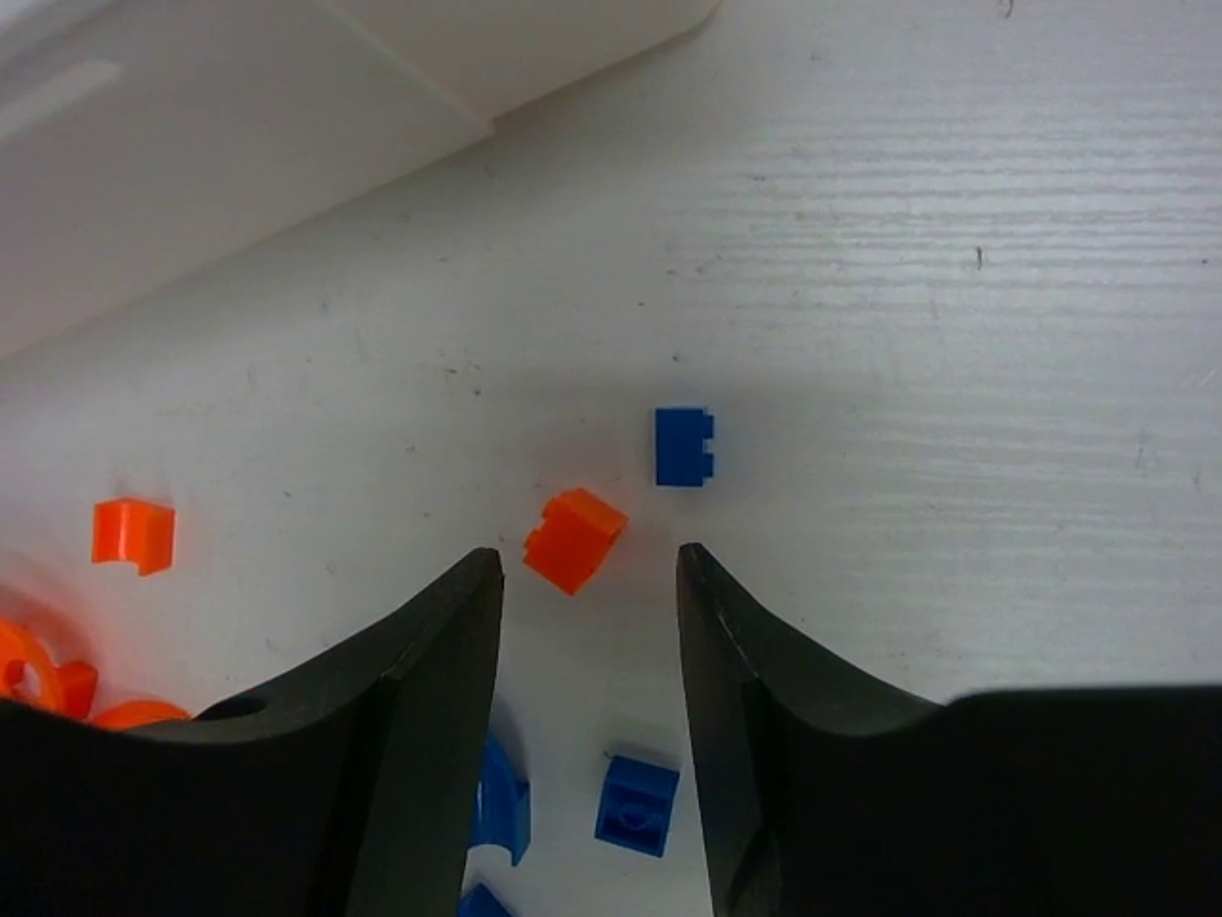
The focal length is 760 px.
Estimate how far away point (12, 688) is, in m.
0.206
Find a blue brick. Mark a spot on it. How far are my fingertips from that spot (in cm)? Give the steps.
Where the fingertips would meet: pixel (588, 561), depth ~ 14.9 cm
Blue brick: pixel (680, 428), depth ~ 15.4 cm
Forward = object depth - fingertip depth = 15.4 - 14.9 = 0.5 cm
Right of the fingertips ~ 1.9 cm
Down from the fingertips ~ -2.6 cm
Distance = sqrt(forward**2 + right**2 + down**2) = sqrt(0.5**2 + 1.9**2 + (-2.6)**2) = 3.3 cm
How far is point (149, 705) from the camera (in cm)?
19.9
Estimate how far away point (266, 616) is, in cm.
19.0
